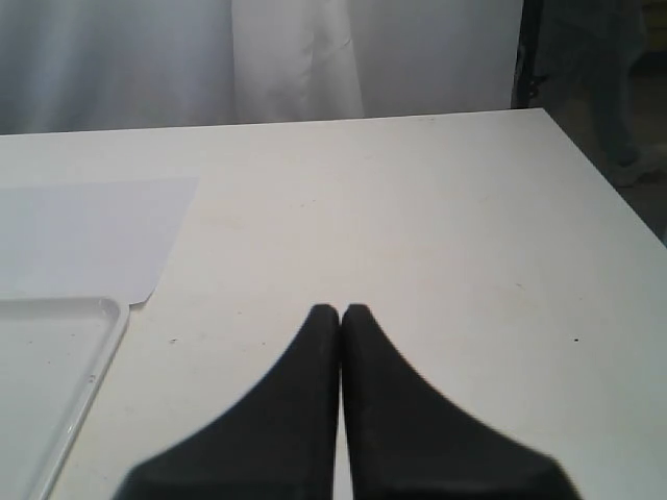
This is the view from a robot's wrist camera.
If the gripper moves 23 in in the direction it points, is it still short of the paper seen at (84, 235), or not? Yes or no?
no
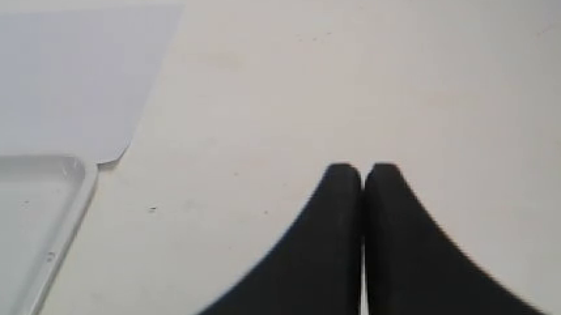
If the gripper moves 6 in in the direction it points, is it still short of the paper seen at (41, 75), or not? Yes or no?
yes
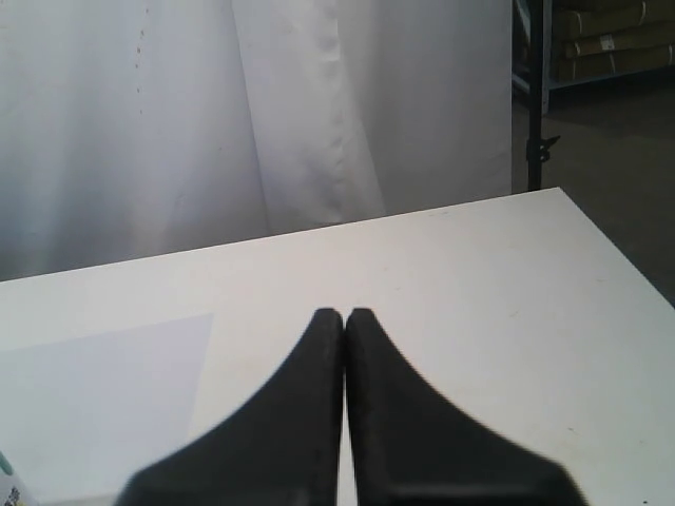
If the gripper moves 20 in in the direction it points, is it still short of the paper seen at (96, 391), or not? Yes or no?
no
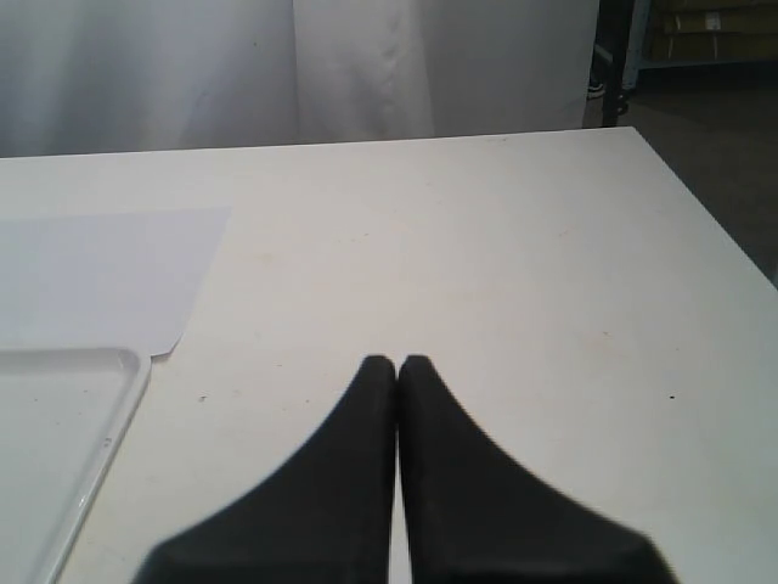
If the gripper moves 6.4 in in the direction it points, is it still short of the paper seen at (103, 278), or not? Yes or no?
yes
